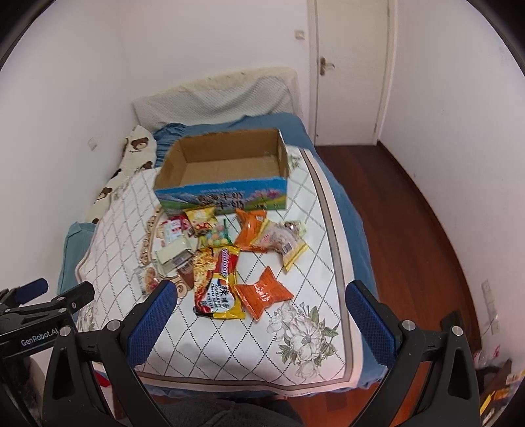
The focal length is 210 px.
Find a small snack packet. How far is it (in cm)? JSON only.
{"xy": [259, 295], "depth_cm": 39.3}
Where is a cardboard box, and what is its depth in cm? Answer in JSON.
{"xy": [228, 171], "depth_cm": 66.5}
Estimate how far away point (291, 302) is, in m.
0.412
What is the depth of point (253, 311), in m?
0.382
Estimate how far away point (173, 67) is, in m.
1.301
